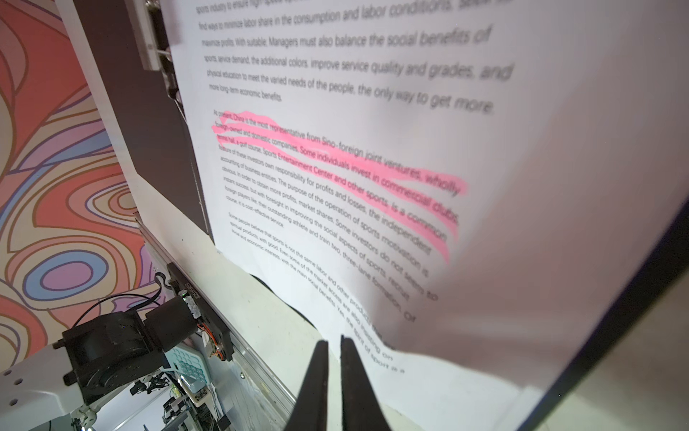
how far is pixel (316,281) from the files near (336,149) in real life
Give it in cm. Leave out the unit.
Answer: 7.7
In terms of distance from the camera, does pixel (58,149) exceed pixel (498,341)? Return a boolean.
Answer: true
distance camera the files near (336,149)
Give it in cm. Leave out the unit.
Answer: 9.4
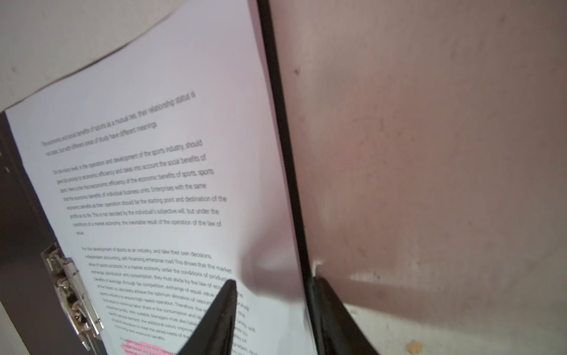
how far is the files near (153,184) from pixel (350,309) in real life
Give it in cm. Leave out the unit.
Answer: 11.7
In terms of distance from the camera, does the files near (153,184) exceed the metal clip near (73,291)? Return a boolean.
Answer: false
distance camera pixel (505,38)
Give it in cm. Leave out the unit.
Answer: 5.5
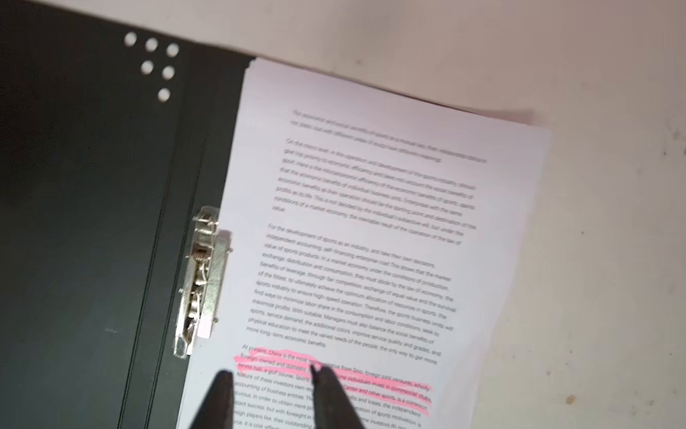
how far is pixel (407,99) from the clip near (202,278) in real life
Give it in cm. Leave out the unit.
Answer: 19.1
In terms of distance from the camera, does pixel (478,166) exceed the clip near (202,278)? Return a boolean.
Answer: true
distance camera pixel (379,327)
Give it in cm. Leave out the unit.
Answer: 27.2
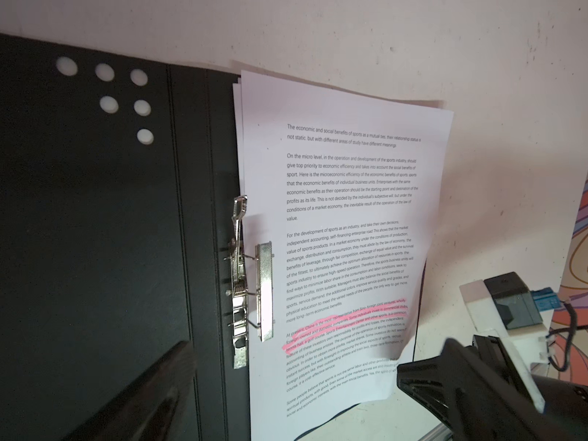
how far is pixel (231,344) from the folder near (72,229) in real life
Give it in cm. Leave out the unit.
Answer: 12.6
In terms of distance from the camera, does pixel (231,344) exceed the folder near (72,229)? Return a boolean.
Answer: true
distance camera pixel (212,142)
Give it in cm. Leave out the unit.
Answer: 16.4
